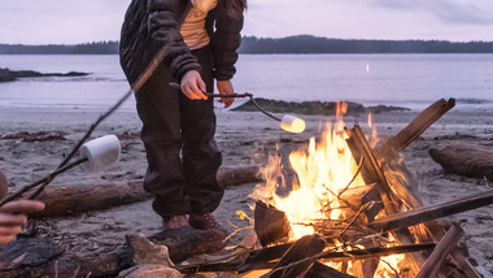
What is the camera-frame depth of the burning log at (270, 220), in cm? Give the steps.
Opposite edges: (265, 202), (265, 247)
Real span parallel to the image plane ~ 24.2 cm
Apparent span = 247 - 202 = 45 px
Focal length ~ 550 px
Distance from the camera = focal length * real span / apparent span = 550 * 24.2 / 45 = 295.8 cm
